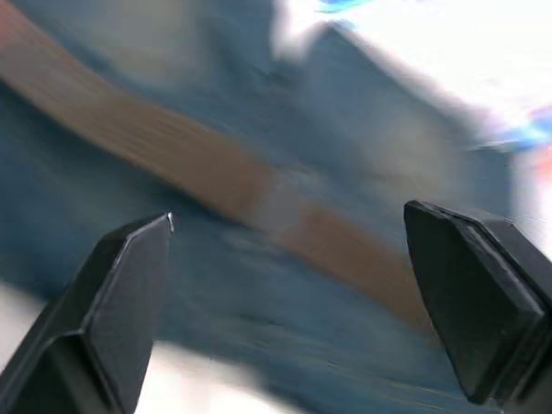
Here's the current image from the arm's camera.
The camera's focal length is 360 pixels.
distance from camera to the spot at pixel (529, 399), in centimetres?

6.2 centimetres

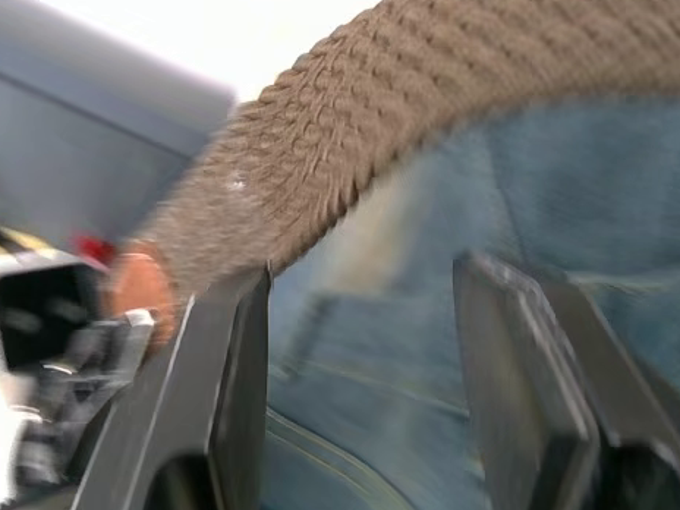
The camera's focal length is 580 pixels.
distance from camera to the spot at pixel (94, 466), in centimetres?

6.2 centimetres

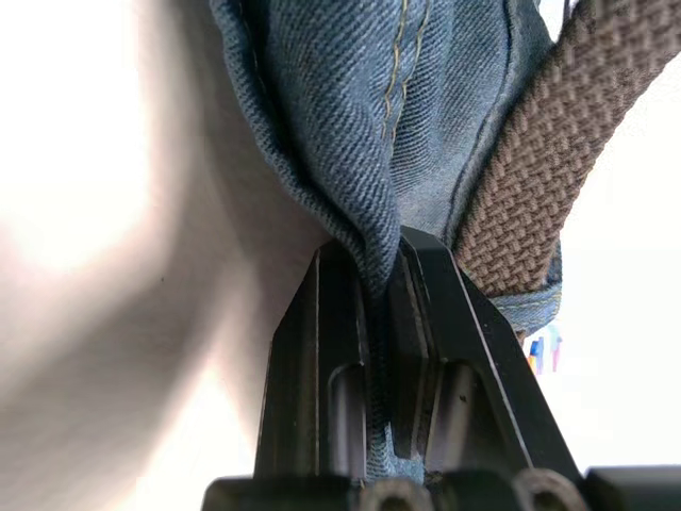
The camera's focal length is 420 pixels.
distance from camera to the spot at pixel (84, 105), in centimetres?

6.5 centimetres

